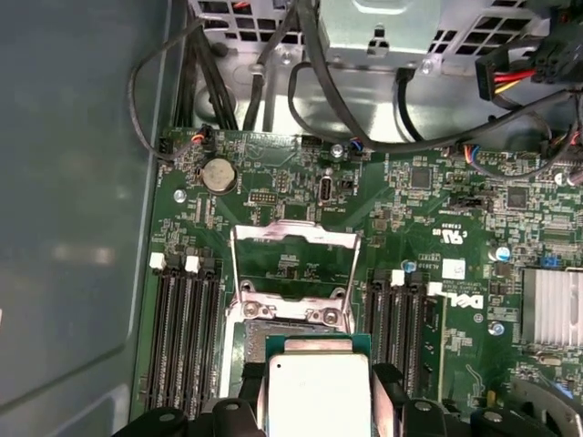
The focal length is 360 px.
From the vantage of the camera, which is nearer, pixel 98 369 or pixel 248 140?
pixel 98 369

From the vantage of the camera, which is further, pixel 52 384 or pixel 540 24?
pixel 540 24

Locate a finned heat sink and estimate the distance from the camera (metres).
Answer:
[551,306], 0.201 metres

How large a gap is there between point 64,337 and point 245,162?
13.1cm

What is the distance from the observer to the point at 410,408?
101 millimetres

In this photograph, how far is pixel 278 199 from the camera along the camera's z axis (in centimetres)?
22.1

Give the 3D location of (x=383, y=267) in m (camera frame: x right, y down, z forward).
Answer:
(0.055, 0.026, 0.215)

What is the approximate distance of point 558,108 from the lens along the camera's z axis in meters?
0.224

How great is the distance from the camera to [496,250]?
8.08 inches

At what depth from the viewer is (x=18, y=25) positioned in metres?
0.117

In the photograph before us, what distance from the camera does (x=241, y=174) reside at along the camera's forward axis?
0.733ft

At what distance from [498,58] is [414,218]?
0.310ft

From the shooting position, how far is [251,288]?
216 millimetres

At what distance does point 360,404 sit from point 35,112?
161 mm

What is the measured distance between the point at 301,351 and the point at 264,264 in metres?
0.077

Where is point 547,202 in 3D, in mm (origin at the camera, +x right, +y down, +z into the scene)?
(154, -13, 215)

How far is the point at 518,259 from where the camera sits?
0.212 metres

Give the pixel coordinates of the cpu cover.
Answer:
(291,234)

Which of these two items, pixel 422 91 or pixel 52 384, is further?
pixel 422 91
